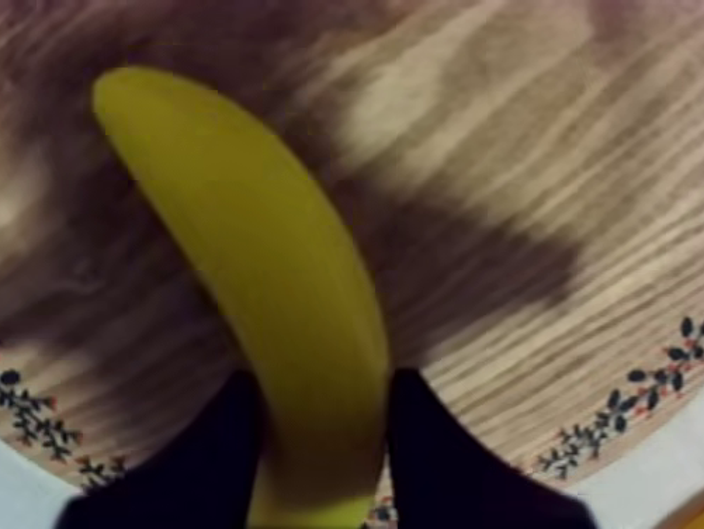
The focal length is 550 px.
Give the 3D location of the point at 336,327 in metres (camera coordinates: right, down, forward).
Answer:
(-0.003, 0.011, 0.099)

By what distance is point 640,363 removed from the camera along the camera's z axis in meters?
0.150

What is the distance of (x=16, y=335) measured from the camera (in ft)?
0.414

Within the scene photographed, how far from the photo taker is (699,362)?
5.95 inches

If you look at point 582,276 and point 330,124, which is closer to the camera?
point 330,124

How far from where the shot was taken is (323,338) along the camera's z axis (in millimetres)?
99

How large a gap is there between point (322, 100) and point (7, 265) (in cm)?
8.9

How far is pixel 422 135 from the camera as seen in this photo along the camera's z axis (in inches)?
4.75

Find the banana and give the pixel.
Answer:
(266,269)

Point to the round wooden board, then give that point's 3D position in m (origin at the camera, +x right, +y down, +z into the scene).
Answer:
(534, 170), at (0.044, -0.023, 0.126)

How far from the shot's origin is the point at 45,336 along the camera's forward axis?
12.8cm

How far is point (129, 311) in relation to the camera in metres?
0.131

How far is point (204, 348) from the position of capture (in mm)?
138

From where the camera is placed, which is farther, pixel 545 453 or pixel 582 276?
pixel 545 453

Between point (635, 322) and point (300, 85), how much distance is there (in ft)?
0.376

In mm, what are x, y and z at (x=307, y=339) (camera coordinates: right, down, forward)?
(-8, 14, 98)

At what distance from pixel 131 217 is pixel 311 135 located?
0.046 m

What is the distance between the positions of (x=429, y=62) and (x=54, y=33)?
84 mm
